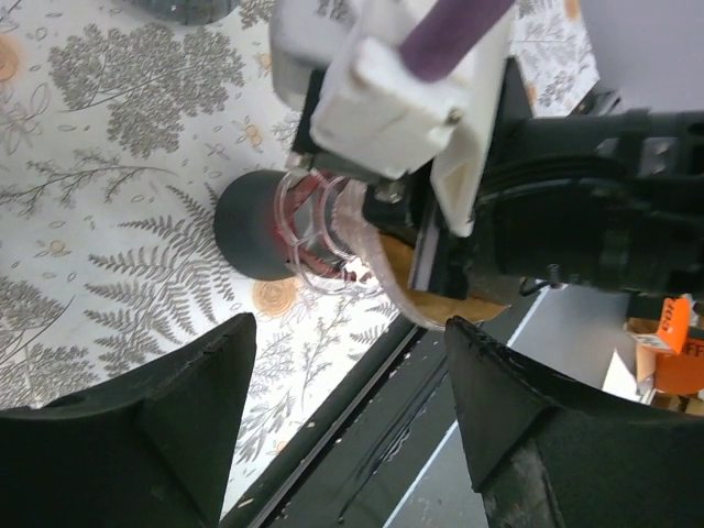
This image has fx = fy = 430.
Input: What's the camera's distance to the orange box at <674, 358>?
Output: Roughly 845 millimetres.
